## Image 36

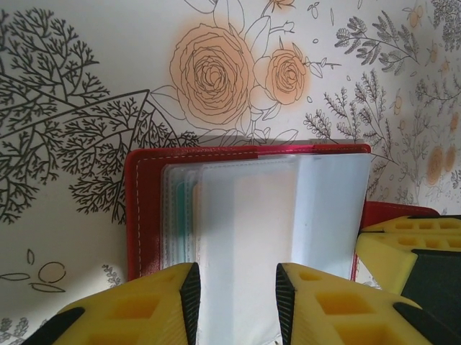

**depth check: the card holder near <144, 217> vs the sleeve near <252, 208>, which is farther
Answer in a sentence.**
Of the pair the card holder near <144, 217> and the sleeve near <252, 208>, the one farther out is the sleeve.

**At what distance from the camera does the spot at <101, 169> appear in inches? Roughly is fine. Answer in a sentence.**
Looking through the camera, the spot at <101, 169> is about 4 inches away.

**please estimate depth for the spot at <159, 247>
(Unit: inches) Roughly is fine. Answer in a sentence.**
In camera coordinates, the spot at <159, 247> has a depth of 4 inches.

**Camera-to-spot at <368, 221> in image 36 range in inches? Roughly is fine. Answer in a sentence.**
Seen from the camera, the spot at <368, 221> in image 36 lies at a depth of 8 inches.

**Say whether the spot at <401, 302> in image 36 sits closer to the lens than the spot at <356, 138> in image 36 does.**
yes

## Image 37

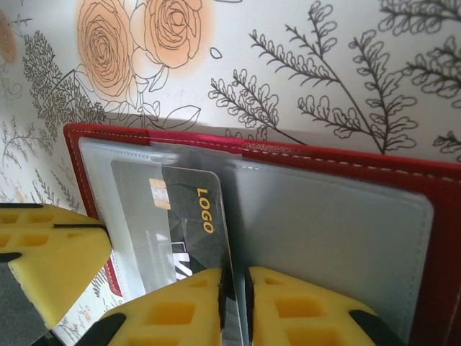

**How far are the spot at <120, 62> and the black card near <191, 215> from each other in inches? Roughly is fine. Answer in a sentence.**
The black card near <191, 215> lies at a distance from the spot at <120, 62> of about 3 inches.

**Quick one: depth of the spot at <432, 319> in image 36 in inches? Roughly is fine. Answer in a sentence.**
The distance from the camera to the spot at <432, 319> in image 36 is 2 inches.

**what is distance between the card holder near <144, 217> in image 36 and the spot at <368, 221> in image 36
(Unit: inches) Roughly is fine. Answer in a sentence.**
The distance of the card holder near <144, 217> in image 36 from the spot at <368, 221> in image 36 is about 7 inches.

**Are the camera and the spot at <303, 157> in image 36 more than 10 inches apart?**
no

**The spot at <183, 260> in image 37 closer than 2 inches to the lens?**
no

